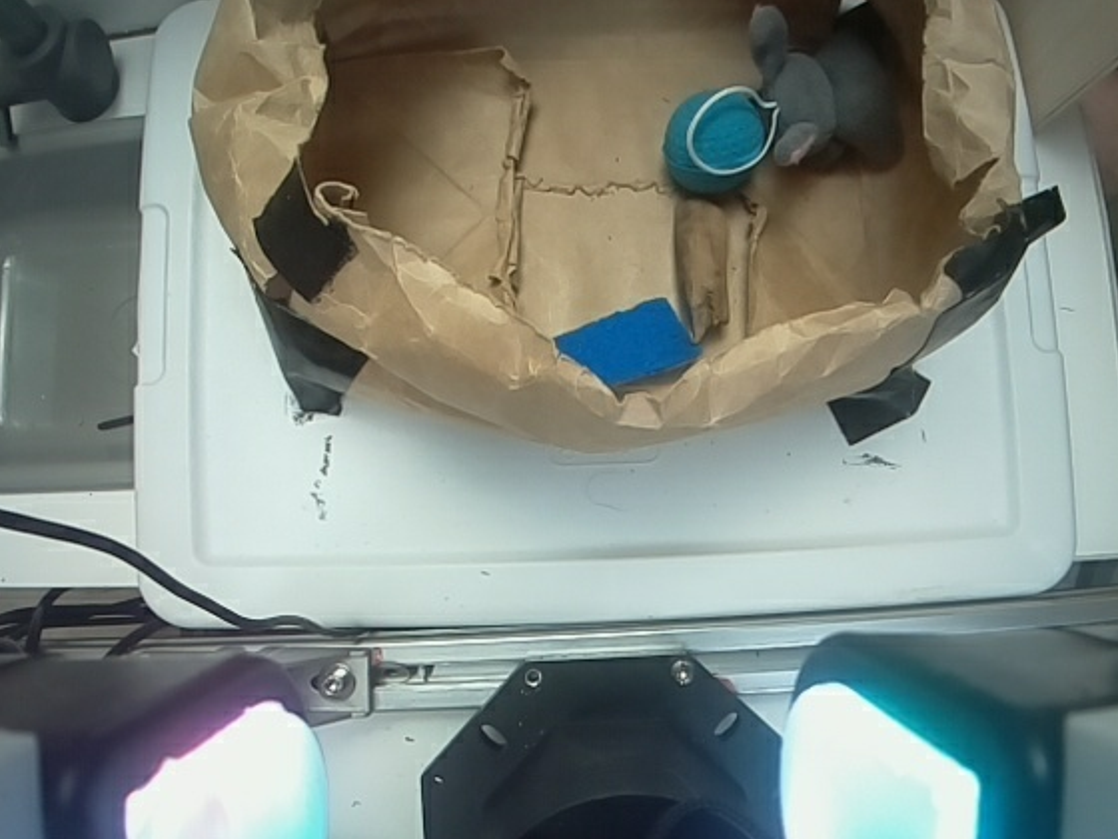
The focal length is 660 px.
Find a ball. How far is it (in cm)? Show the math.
Location: (715, 134)
Edges: (720, 90), (720, 196)
Size in the image = 196 − 90 = 106 px
Real size ≈ 4.0 cm
Depth = focal length × real size ÷ size in the image = 660 × 4.0 ÷ 106 = 24.9 cm
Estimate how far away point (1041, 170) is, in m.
0.286
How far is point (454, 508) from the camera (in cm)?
28.4
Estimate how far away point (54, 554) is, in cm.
29.2
